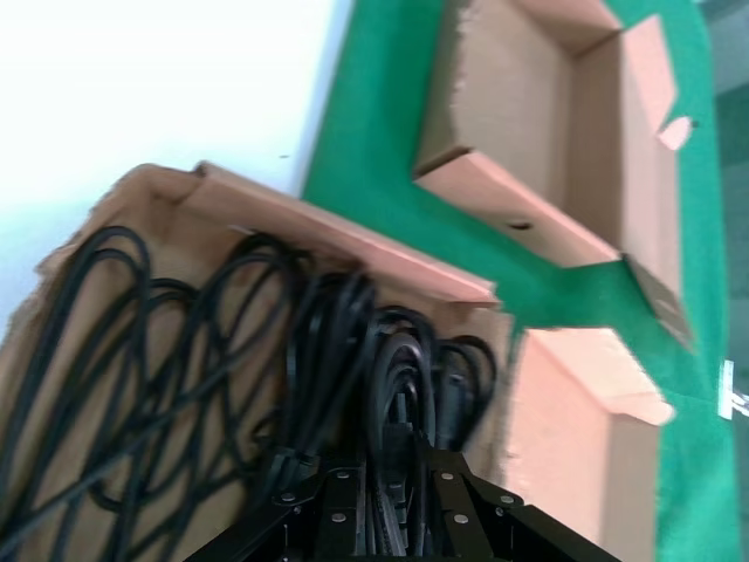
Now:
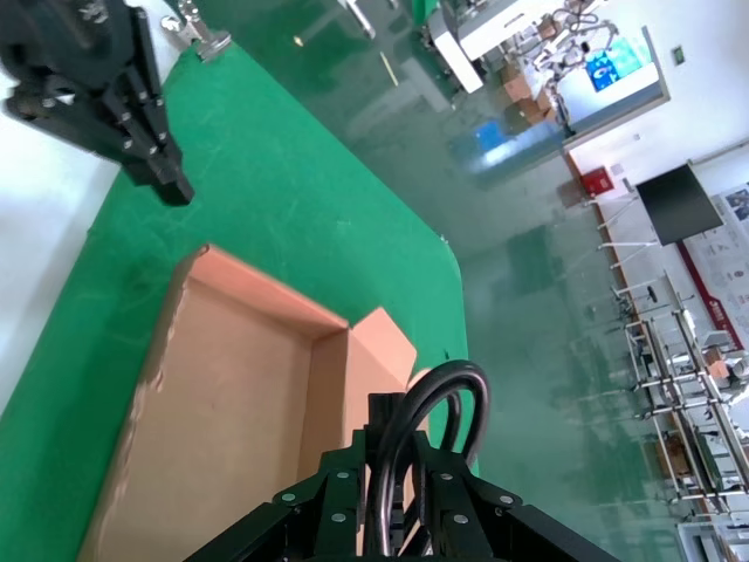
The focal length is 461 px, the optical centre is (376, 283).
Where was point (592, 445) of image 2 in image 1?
out of view
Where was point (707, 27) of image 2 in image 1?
out of view
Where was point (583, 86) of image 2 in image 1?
out of view
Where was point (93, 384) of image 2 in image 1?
[404, 27]
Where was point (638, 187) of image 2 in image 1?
out of view
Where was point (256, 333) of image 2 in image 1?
[525, 31]
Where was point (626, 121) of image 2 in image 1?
out of view
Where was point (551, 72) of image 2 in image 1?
out of view
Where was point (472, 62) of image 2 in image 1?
out of view
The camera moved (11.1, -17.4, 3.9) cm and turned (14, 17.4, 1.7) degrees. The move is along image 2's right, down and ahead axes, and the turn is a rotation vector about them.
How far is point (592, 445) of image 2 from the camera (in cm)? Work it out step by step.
Same point in image 1: out of view, so can't triangulate
Depth ≈ 341.4 cm
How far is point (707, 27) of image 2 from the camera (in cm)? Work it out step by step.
Same point in image 1: out of view, so can't triangulate
Depth ≈ 524.6 cm
